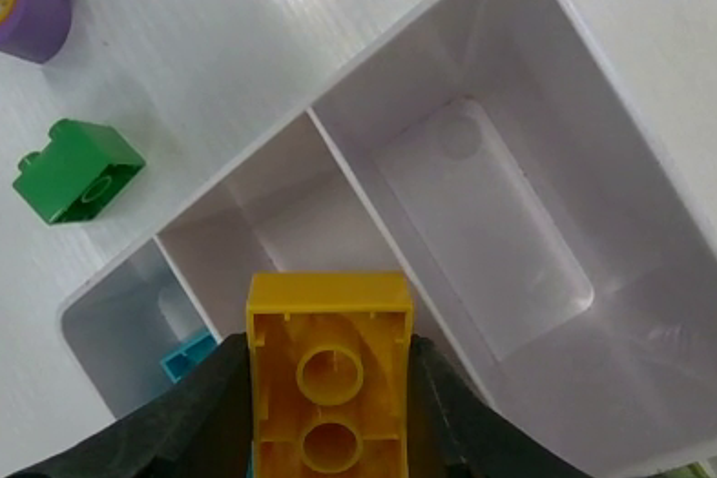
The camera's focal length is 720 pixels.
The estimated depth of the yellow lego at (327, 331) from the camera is 14 cm.
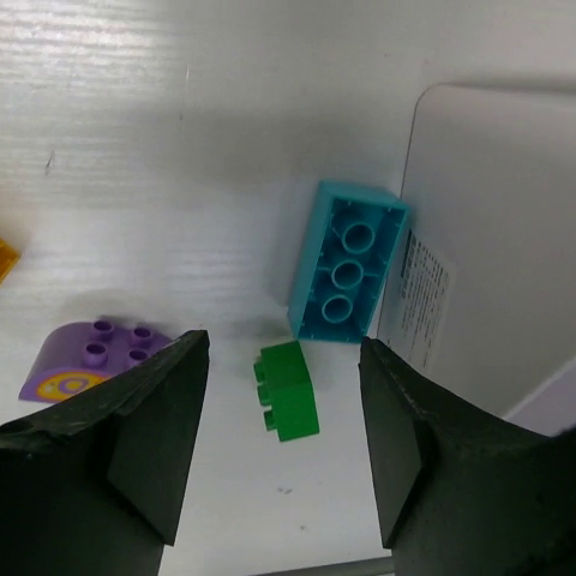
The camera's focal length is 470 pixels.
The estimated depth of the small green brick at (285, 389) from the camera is 20 cm.
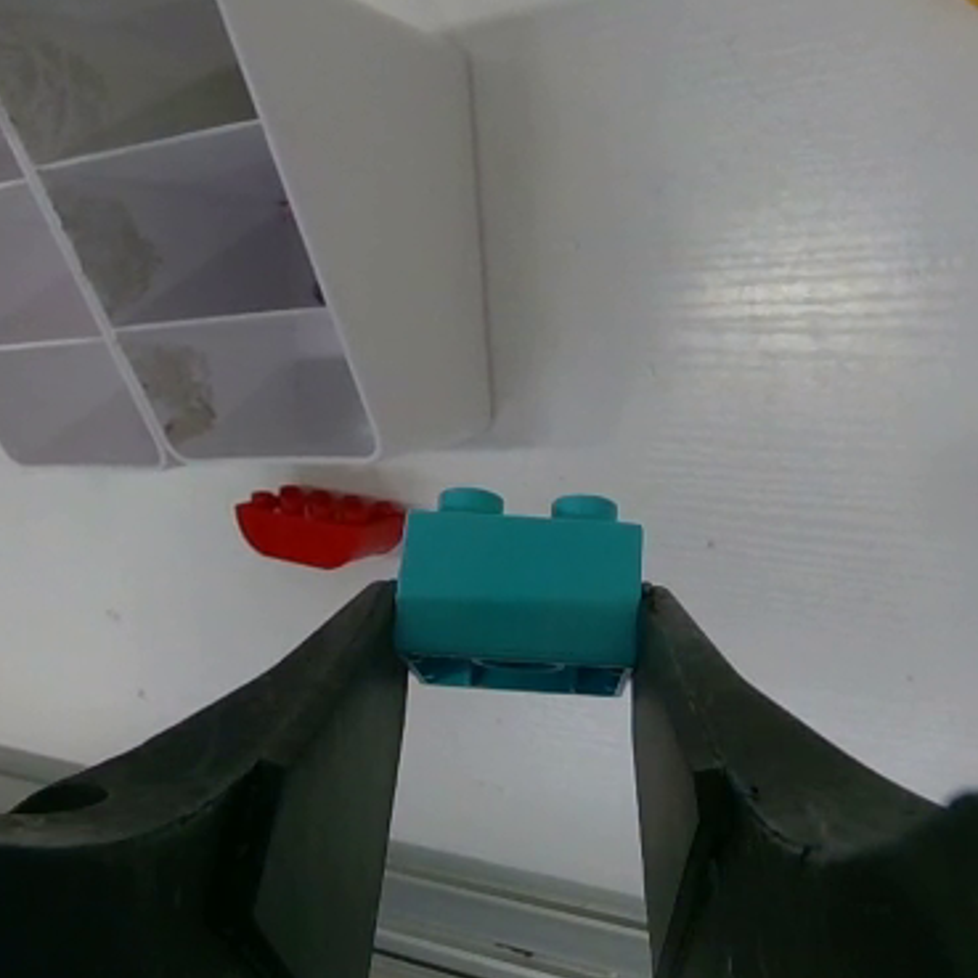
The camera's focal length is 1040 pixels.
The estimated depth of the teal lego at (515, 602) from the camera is 13 cm.
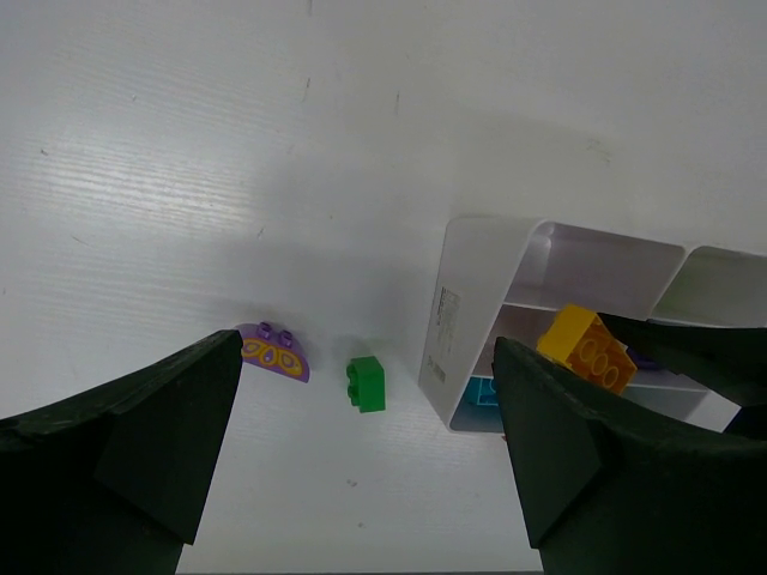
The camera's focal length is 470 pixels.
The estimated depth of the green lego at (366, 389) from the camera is 34 cm.
